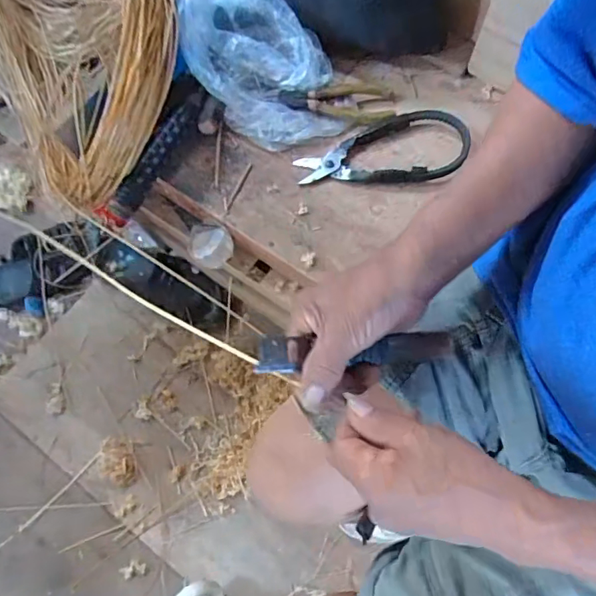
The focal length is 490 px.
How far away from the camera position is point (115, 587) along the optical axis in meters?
0.757

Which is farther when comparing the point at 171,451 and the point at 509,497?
the point at 171,451

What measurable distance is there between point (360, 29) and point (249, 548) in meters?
0.763

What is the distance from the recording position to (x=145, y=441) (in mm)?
830

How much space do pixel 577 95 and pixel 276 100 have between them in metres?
0.395

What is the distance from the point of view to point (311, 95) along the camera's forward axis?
625mm

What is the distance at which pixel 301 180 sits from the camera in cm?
62.0

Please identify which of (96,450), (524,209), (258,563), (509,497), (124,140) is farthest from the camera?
(96,450)

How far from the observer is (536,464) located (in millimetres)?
343

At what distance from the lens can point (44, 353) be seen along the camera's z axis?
3.009 feet

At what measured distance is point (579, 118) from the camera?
311 mm

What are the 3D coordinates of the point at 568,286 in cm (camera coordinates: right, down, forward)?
(19.0, -0.8, 31.4)

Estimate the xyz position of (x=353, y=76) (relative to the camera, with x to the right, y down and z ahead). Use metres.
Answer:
(0.079, -0.300, 0.657)

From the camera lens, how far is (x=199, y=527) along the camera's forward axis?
779 millimetres

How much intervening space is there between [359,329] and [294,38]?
45.7cm

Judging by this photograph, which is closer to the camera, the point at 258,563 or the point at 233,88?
the point at 233,88

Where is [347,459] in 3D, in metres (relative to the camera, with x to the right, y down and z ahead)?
(0.032, 0.099, 0.295)

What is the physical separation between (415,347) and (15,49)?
1.120 meters

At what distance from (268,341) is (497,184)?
0.621 ft

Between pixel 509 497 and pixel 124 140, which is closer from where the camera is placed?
pixel 509 497

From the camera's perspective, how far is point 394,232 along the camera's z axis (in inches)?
23.14

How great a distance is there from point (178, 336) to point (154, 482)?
0.235 meters

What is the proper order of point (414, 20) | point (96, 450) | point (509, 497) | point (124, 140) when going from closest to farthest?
point (509, 497) → point (124, 140) → point (414, 20) → point (96, 450)
